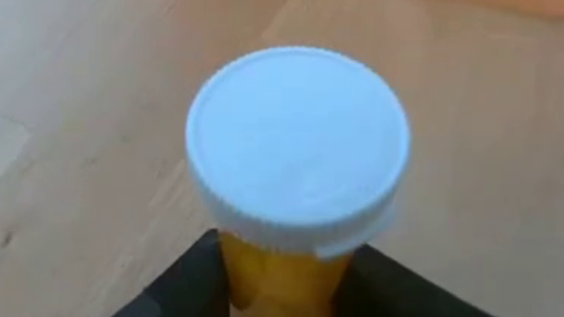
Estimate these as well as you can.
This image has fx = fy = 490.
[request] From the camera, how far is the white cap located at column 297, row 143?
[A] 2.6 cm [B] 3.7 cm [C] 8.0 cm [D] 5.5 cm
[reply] [D] 5.5 cm
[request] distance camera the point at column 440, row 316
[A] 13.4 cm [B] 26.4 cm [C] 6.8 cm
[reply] [C] 6.8 cm
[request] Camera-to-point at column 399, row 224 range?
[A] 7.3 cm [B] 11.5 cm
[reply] [B] 11.5 cm
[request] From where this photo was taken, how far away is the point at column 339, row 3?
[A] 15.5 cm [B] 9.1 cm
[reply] [A] 15.5 cm
